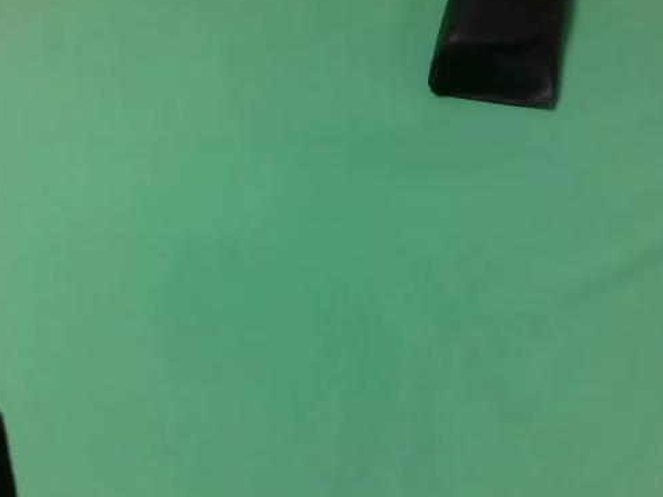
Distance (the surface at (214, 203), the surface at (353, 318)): 8 centimeters
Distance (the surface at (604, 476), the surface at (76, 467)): 21 centimeters
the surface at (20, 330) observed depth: 35 centimeters
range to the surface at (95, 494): 32 centimeters
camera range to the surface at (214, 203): 38 centimeters
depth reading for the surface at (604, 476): 34 centimeters
